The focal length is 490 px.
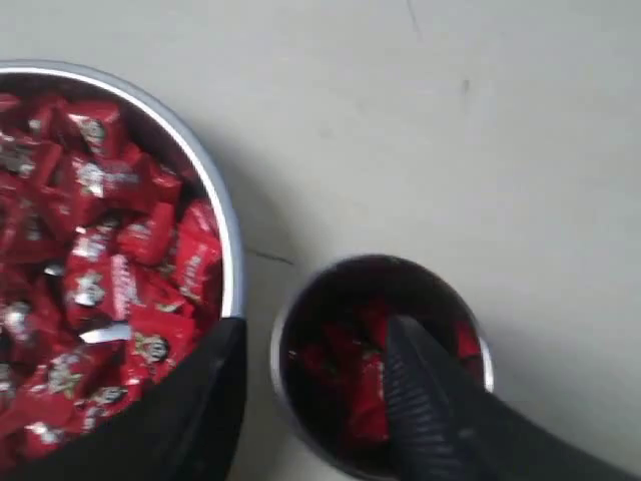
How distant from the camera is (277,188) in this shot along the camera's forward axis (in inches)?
10.08

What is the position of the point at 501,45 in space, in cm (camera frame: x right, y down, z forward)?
(10.2, -9.7, 27.9)

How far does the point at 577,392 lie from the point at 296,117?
188 millimetres

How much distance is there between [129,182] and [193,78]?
0.290 feet

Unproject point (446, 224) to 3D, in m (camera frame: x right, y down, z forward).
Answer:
(0.063, 0.003, 0.244)

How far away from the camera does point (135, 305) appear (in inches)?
8.45

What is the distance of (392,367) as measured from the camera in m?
0.109

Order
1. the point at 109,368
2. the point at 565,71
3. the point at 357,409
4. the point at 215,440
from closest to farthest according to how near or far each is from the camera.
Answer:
the point at 215,440 < the point at 357,409 < the point at 109,368 < the point at 565,71

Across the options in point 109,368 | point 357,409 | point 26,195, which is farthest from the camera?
point 26,195

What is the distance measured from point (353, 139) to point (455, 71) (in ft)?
0.230

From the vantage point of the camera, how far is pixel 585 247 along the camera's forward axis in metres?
0.237

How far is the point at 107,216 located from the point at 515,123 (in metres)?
0.212

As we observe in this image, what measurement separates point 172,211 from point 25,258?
68mm

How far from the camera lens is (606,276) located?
0.761 feet

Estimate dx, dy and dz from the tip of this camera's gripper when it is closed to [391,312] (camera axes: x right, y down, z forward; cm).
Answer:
(2.9, 0.4, 7.2)

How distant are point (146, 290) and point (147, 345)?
0.077 ft

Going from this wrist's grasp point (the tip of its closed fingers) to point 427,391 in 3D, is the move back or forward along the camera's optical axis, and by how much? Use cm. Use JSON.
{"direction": "back", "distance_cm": 3.6}

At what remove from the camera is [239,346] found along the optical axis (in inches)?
4.19

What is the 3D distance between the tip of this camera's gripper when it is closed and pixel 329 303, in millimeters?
64

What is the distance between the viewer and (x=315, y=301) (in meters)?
0.171

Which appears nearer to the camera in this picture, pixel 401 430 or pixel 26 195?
pixel 401 430

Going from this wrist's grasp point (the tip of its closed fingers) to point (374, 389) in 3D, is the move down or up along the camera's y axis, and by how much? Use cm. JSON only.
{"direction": "down", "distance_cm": 3.4}

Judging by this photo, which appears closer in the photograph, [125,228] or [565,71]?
[125,228]

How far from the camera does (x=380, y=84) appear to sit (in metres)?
0.274

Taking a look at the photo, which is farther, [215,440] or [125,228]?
[125,228]

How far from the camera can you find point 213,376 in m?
0.087

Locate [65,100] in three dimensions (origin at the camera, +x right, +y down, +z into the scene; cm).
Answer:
(-12.7, -5.9, 24.9)
